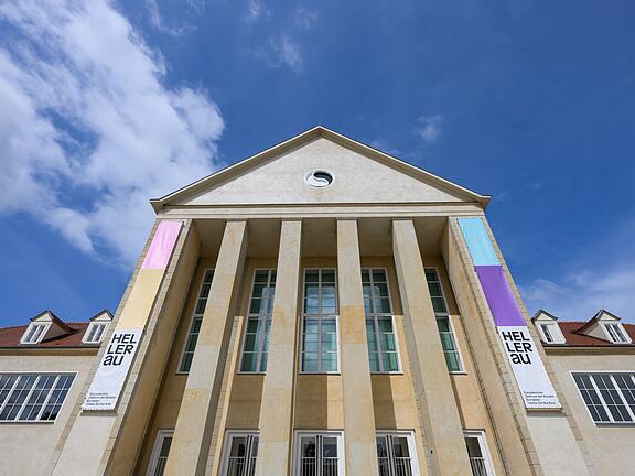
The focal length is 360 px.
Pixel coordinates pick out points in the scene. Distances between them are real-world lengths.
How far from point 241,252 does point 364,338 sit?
6285 millimetres

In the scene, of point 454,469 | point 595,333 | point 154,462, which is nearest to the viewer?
point 454,469

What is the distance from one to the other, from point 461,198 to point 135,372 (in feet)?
48.7

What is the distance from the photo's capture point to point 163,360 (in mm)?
13598

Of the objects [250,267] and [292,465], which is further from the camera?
[250,267]

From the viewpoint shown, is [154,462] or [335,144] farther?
[335,144]

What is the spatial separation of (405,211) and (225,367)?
999 centimetres

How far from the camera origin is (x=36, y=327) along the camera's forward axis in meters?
18.4

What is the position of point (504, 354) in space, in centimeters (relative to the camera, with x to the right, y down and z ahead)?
(610, 380, 1172)

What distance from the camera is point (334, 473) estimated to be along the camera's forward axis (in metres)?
11.4

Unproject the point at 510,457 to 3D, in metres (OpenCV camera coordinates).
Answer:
(5.84, 6.64, 10.84)

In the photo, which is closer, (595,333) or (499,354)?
(499,354)

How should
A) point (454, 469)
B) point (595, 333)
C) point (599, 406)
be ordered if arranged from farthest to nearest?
1. point (595, 333)
2. point (599, 406)
3. point (454, 469)

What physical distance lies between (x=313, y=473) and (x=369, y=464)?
8.64 ft

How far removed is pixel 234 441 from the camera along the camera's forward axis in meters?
12.3

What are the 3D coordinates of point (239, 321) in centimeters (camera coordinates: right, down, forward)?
(-325, 348, 1507)

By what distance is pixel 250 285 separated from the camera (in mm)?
16542

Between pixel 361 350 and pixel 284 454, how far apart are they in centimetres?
386

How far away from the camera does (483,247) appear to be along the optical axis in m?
14.8

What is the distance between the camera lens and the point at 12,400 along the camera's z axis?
15.6m

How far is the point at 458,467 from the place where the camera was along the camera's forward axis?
384 inches

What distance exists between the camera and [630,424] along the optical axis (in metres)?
14.4

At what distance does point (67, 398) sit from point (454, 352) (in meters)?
16.5
